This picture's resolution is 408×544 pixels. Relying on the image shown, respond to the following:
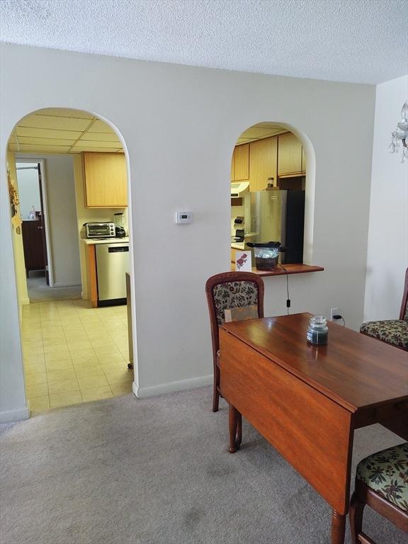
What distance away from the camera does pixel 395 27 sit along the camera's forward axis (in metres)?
2.38

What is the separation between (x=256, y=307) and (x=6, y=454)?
1.78m

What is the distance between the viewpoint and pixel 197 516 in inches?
76.3

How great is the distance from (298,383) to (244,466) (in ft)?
2.90

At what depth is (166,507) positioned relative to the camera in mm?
2000

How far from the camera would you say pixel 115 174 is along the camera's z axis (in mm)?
5957

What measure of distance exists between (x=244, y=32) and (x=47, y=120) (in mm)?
2080

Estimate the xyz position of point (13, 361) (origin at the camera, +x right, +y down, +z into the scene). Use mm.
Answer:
(-1293, 607, 2775)

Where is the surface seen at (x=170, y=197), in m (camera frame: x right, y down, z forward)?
(-0.25, -0.55, 3.03)

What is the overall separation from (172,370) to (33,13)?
246 centimetres

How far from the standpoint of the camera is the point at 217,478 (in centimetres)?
220

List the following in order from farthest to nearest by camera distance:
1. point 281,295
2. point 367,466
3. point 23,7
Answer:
point 281,295
point 23,7
point 367,466

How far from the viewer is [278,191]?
3900 mm

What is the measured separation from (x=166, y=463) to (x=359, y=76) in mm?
3194

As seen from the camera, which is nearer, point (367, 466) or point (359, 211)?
point (367, 466)

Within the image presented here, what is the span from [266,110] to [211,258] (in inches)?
48.9

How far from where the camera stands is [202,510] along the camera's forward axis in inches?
77.8

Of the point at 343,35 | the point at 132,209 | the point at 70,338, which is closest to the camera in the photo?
the point at 343,35

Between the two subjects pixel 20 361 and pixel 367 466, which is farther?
pixel 20 361

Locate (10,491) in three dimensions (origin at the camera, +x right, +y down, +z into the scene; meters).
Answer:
(-1.01, 1.14, 2.13)

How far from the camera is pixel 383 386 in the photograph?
1583 millimetres

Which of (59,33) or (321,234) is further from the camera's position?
(321,234)

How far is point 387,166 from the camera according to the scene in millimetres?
3531
